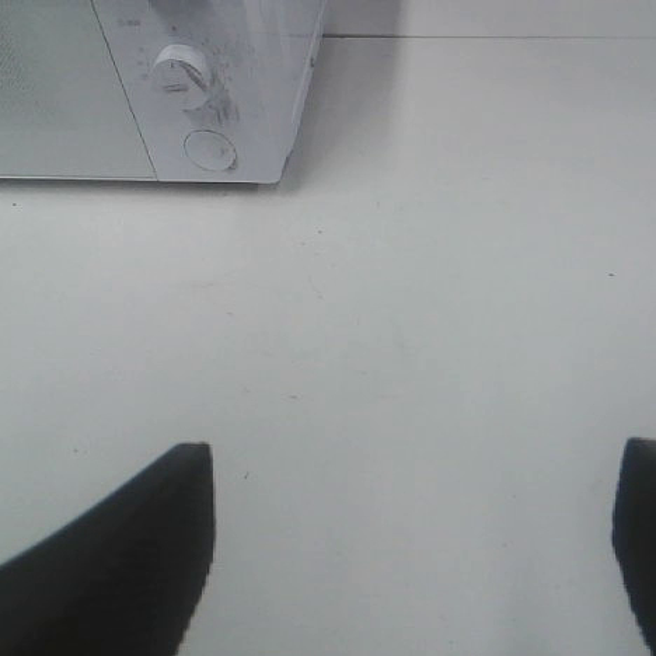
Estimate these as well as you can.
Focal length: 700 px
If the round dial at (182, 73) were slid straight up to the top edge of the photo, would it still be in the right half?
no
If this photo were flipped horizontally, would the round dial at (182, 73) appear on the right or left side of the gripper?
right
